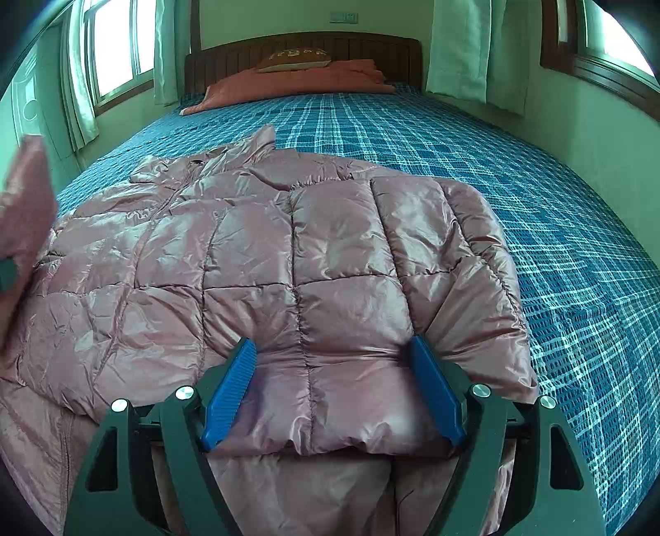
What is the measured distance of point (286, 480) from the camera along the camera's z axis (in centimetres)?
8.4

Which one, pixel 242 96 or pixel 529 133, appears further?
pixel 242 96

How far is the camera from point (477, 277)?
0.12 m

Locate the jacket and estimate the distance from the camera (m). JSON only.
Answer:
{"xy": [330, 255], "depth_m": 0.148}

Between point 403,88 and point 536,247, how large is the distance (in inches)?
57.03

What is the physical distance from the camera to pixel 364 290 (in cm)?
13.1

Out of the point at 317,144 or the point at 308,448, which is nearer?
the point at 308,448

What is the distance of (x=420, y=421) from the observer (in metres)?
0.09

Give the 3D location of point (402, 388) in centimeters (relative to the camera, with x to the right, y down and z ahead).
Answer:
(3.0, 4.9, 10.1)

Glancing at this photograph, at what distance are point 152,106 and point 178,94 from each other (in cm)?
34.6

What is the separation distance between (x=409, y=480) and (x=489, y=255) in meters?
0.13

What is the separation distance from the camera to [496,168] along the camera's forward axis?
1.083 feet

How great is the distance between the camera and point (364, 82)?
3.264 feet

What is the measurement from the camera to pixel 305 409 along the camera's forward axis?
0.10m

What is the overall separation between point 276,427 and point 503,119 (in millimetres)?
1018

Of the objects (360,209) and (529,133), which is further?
(529,133)

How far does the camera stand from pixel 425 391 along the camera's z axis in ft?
0.29

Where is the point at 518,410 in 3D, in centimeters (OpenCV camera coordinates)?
(6.3, 4.5, 6.0)

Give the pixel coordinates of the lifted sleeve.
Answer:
(23,214)
